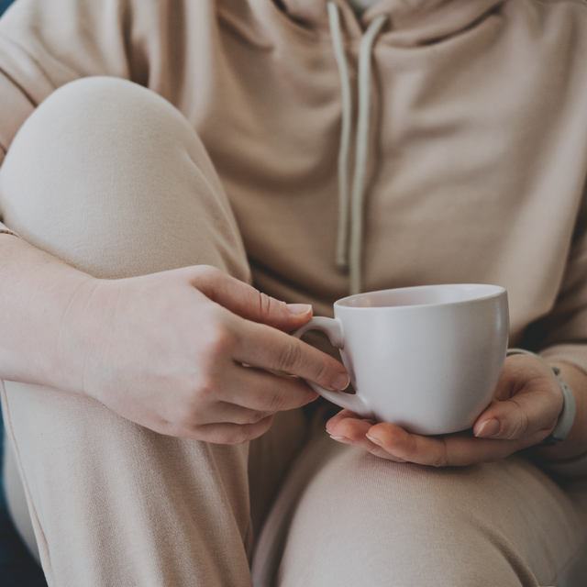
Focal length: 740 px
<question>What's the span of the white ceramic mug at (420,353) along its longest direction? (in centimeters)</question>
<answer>Approx. 10.4 cm.</answer>
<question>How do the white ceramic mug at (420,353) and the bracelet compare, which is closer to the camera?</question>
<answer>The white ceramic mug.</answer>
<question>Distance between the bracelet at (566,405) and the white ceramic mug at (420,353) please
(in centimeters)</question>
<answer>Approx. 14.3 cm.</answer>
